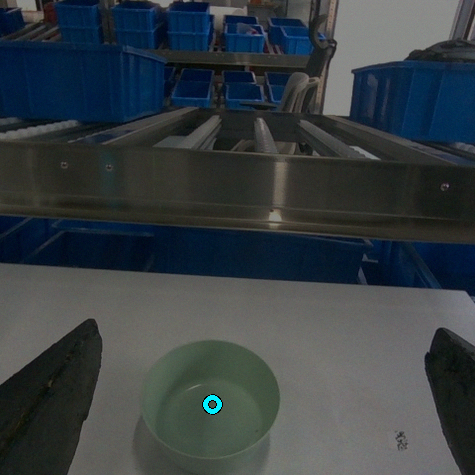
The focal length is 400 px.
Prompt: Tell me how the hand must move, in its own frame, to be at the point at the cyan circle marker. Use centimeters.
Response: Left 3.0 centimeters, down 25.5 centimeters, forward 18.0 centimeters.

